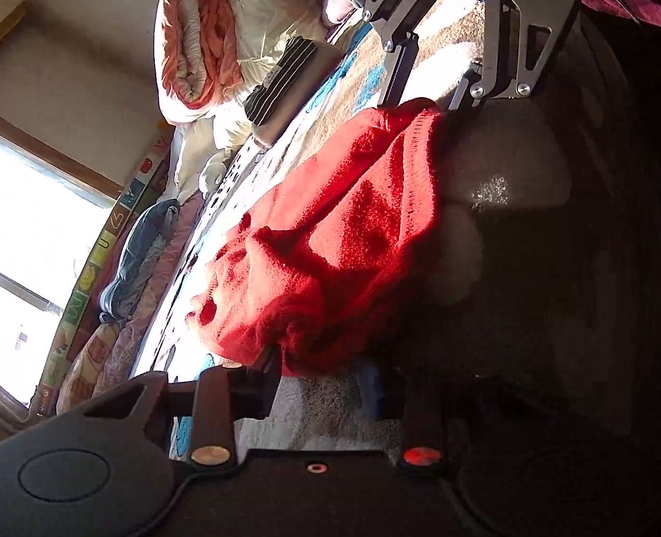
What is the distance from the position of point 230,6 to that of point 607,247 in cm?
119.6

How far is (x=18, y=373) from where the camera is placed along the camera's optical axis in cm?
125.7

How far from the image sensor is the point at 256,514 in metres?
0.047

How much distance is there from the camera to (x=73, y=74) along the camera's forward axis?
1.526 meters

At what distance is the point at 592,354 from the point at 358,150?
171 millimetres

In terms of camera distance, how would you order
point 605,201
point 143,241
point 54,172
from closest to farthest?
point 605,201
point 143,241
point 54,172

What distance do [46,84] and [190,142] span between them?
49.65 inches

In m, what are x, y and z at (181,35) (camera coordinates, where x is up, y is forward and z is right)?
(0.757, 0.909, -0.473)

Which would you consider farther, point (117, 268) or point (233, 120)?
point (117, 268)

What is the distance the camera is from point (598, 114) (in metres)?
0.107

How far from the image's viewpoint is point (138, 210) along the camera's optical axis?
1.676 meters

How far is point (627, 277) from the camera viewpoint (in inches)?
3.10

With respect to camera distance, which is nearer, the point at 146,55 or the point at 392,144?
the point at 392,144

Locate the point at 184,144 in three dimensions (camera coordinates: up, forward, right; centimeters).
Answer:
(52.1, 135.6, -60.9)

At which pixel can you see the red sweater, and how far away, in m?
(340,246), 0.189 m

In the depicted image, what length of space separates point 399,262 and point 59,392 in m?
1.745

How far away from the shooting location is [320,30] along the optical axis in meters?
0.802

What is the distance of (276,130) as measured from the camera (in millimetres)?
628
